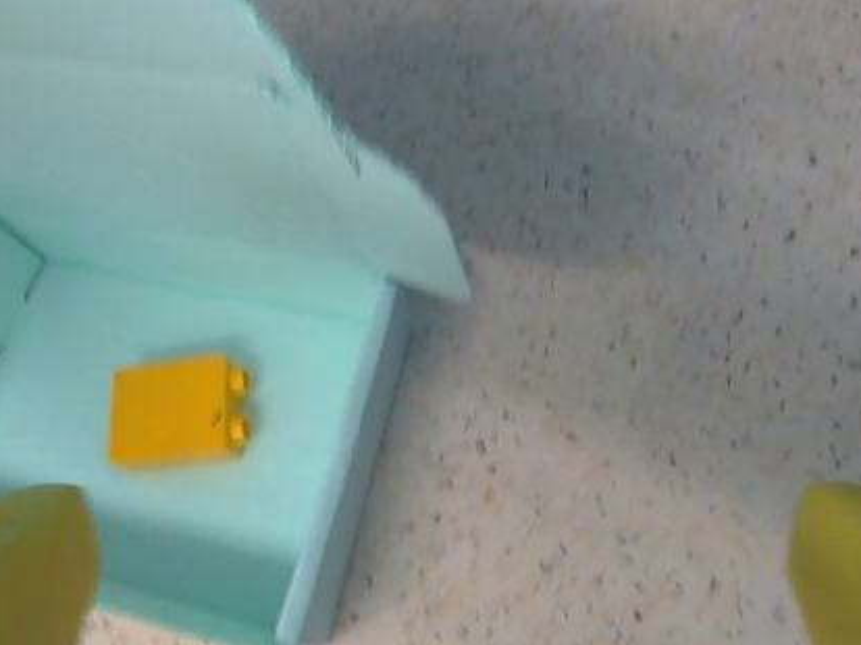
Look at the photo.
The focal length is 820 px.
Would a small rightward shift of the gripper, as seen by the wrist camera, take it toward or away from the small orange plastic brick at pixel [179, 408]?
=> Away from.
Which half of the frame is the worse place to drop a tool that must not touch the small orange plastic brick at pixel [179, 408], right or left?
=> Left.
